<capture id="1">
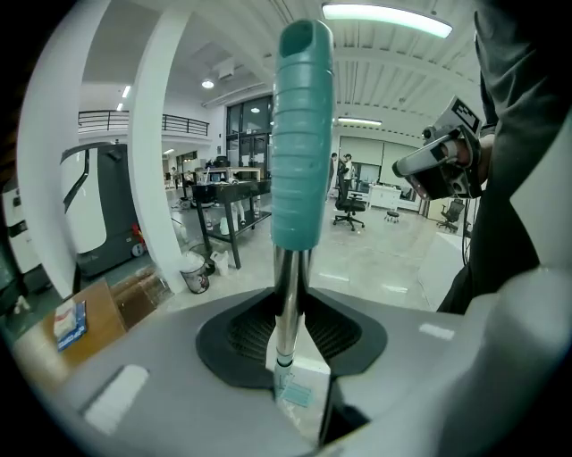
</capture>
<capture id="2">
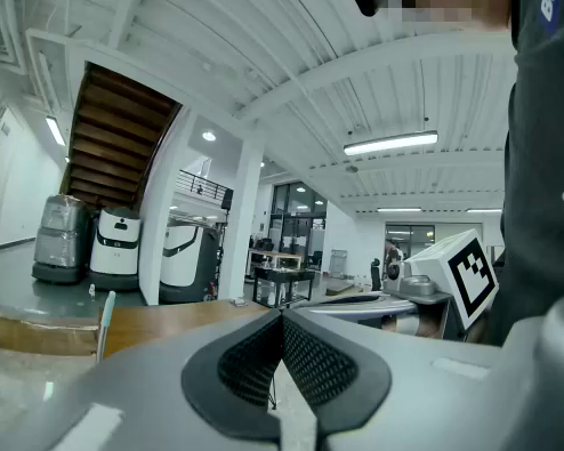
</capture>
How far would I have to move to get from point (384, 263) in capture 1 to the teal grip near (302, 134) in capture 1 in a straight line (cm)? roughly 194 cm
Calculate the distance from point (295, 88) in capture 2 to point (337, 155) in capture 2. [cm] 161 cm or so.
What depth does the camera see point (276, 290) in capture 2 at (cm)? Roughly 220 cm.
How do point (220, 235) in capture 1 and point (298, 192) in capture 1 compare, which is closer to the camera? The closer one is point (298, 192) in capture 1.
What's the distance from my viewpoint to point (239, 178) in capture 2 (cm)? That's 221 cm.
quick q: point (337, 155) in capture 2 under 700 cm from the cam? yes
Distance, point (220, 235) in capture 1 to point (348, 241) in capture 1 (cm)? 179 cm or so.
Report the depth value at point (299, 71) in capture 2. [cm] Close to 138 cm.
